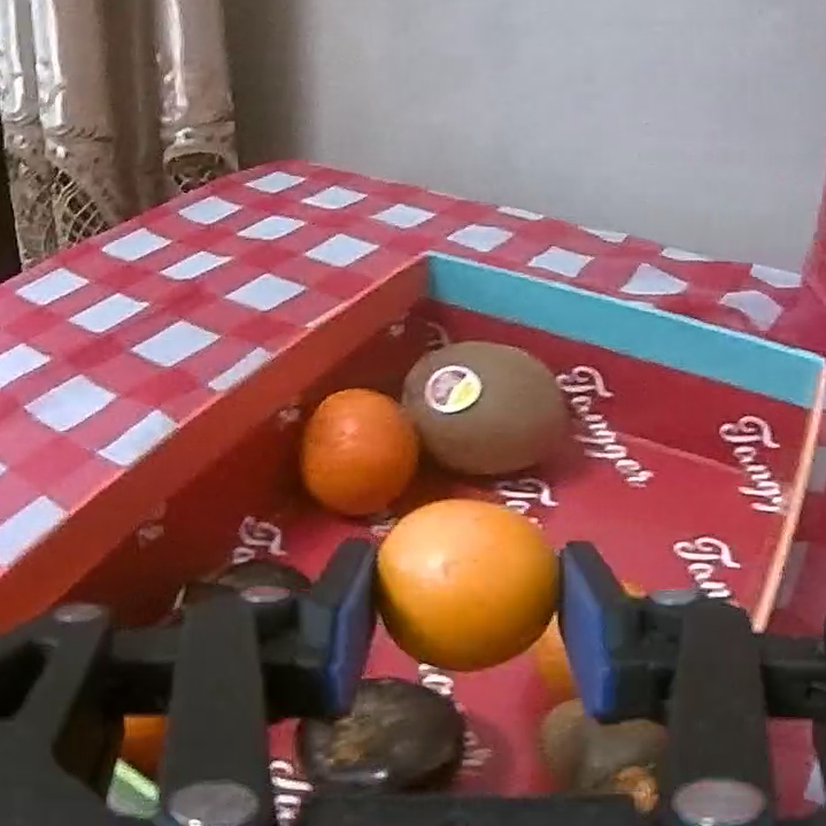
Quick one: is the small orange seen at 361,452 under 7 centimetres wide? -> Yes.
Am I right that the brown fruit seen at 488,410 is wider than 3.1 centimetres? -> Yes.
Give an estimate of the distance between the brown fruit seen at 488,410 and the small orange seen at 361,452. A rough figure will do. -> About 5 centimetres.
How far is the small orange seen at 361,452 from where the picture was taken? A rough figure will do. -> 28 centimetres from the camera.
